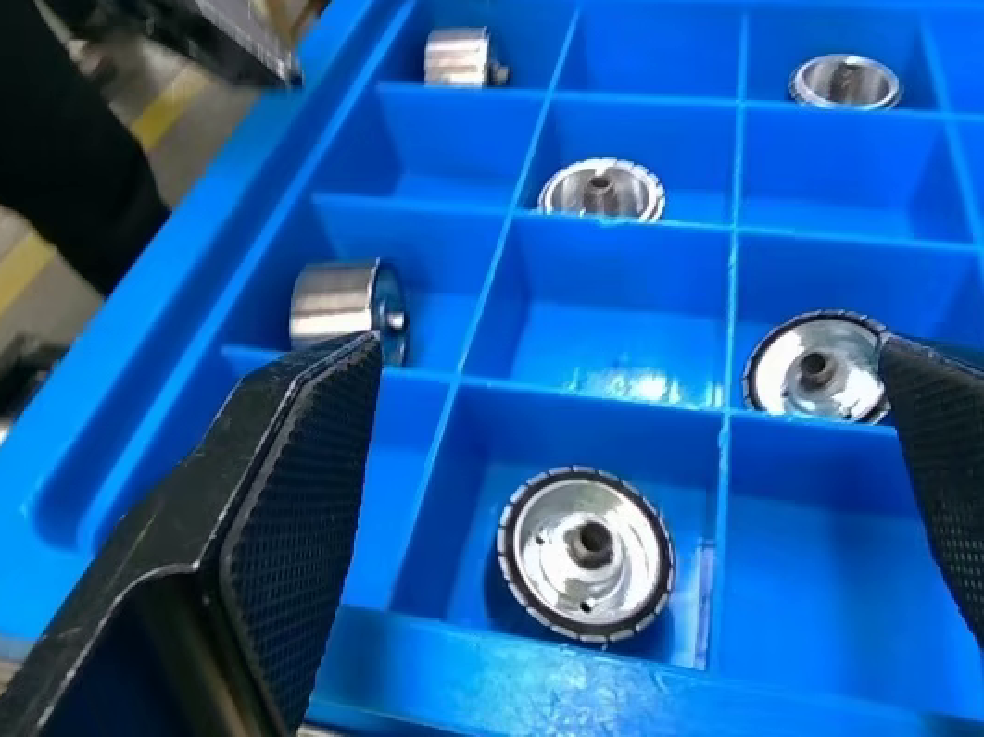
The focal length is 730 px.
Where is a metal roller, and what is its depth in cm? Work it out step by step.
Pixel: (341, 297)
Endpoints: (291, 312), (404, 312)
Size in the image = 404 - 291 = 113 px
Real size ≈ 2.9 cm
Depth = focal length * real size / size in the image = 730 * 2.9 / 113 = 18.7 cm
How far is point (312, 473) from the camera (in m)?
0.075
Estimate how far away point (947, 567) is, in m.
0.084
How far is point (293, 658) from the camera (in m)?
0.068
